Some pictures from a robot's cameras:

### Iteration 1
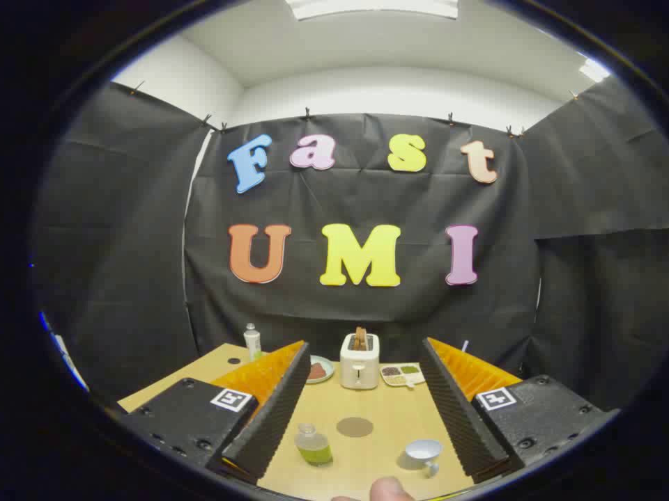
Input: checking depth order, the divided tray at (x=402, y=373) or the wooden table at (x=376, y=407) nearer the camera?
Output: wooden table

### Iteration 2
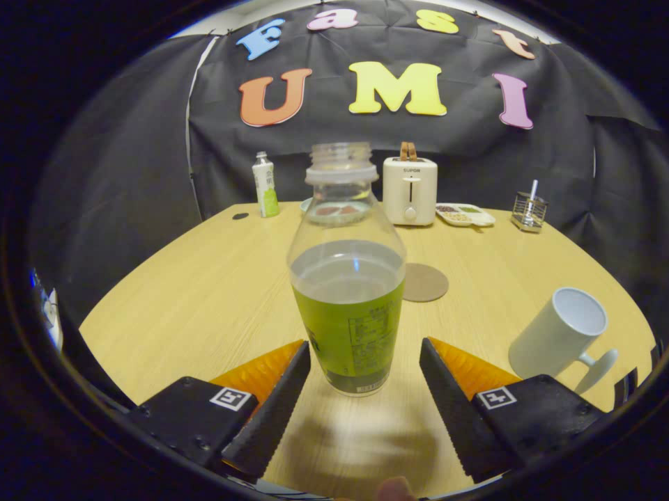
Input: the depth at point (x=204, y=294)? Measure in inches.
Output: 11.8
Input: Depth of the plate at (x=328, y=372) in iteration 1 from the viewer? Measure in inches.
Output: 27.1

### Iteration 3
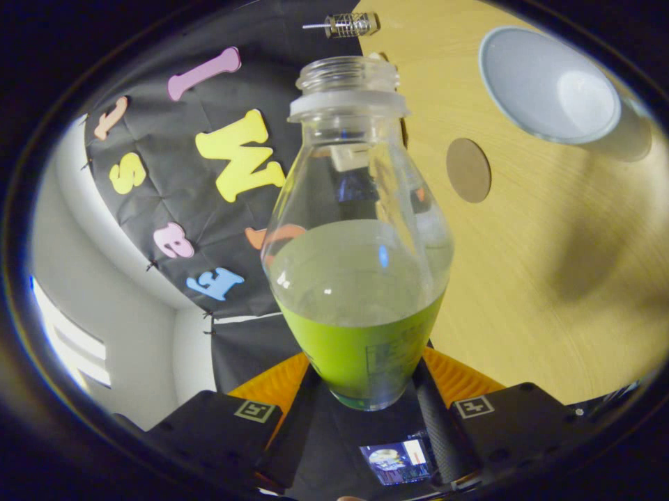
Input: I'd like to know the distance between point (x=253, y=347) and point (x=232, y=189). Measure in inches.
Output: 36.0
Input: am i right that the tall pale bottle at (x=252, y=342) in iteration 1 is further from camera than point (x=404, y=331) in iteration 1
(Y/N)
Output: N
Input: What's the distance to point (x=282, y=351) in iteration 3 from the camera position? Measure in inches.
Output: 39.2

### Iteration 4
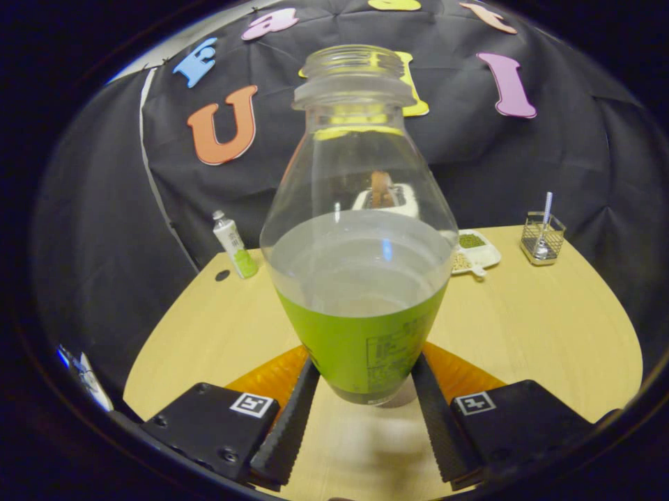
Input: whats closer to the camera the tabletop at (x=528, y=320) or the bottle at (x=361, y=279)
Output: bottle

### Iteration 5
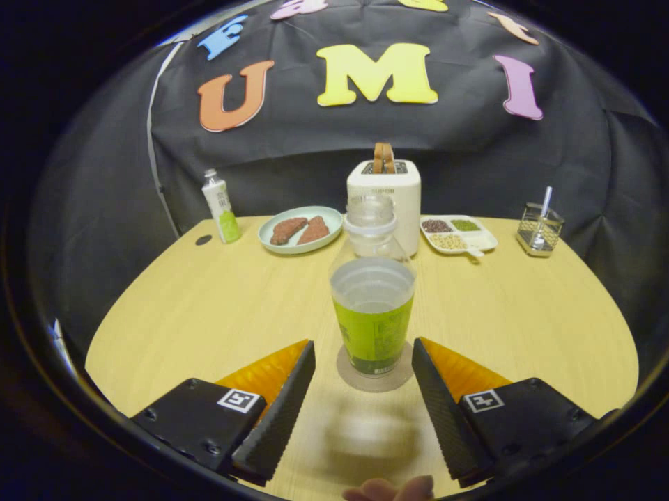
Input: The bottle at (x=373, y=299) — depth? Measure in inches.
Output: 5.3
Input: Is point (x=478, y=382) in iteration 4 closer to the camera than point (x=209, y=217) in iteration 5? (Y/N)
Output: Y
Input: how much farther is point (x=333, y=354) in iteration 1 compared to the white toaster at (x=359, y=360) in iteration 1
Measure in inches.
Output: 12.3
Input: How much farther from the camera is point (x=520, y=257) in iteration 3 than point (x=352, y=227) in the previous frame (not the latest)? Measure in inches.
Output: 4.7
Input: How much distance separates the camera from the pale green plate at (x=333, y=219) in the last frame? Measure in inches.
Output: 21.3
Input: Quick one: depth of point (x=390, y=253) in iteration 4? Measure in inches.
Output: 2.4
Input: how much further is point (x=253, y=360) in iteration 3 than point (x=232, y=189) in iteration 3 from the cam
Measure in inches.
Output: 9.0
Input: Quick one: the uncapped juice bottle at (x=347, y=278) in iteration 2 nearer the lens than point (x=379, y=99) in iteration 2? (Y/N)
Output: Y
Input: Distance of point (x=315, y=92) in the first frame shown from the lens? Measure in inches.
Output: 41.7
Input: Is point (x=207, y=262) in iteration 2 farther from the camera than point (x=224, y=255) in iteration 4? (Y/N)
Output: N
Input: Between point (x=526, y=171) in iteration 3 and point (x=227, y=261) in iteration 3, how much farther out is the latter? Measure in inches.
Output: 36.0
